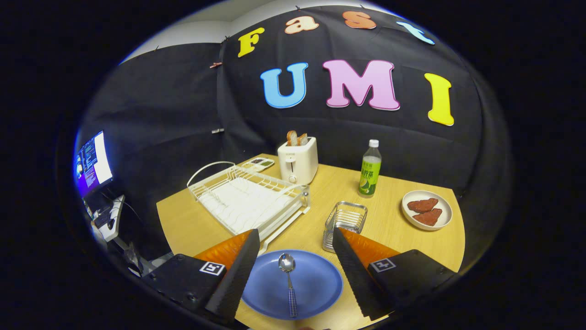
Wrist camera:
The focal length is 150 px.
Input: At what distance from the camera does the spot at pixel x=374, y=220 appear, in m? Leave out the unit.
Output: 0.369
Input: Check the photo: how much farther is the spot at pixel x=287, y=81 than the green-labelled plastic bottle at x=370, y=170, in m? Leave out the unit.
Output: 0.270
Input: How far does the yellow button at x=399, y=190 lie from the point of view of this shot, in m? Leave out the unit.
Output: not in the image
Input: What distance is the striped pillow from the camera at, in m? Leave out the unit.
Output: not in the image
